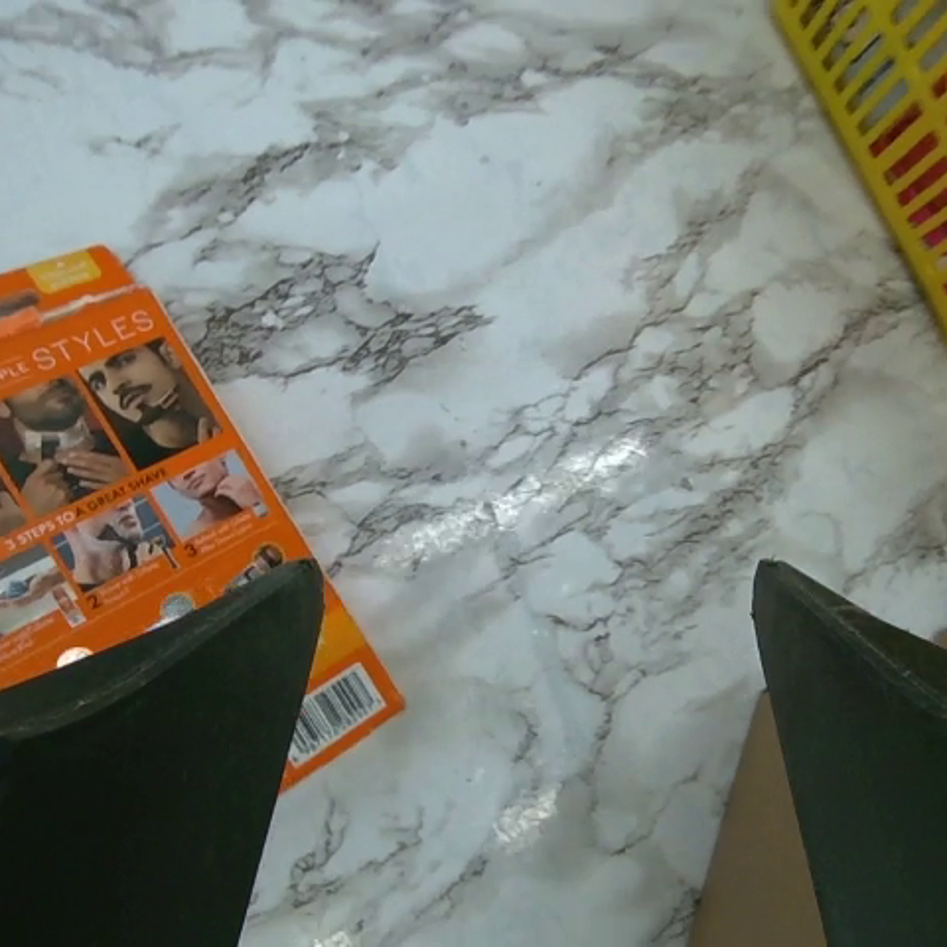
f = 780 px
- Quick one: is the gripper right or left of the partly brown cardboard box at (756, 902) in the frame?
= left
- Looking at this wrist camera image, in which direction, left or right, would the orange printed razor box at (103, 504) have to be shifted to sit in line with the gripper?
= right
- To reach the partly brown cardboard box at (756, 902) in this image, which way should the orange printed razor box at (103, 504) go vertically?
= down
